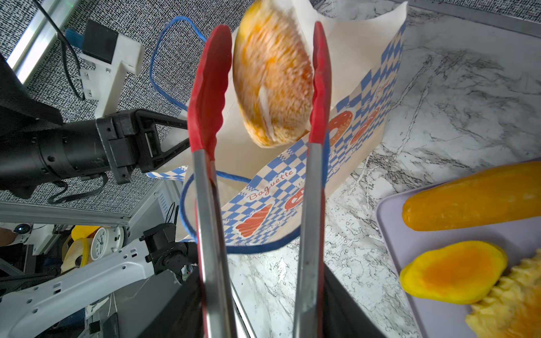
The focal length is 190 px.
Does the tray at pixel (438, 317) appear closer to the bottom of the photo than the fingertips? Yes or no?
yes
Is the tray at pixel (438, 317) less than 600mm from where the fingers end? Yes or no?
yes
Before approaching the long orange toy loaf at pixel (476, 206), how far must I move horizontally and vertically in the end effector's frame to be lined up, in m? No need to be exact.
0.29m to the right, then 0.07m down
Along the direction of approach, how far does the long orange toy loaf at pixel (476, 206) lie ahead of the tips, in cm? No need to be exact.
approximately 13cm
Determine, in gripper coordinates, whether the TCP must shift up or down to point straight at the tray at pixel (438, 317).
down
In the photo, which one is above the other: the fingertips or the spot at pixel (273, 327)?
the fingertips
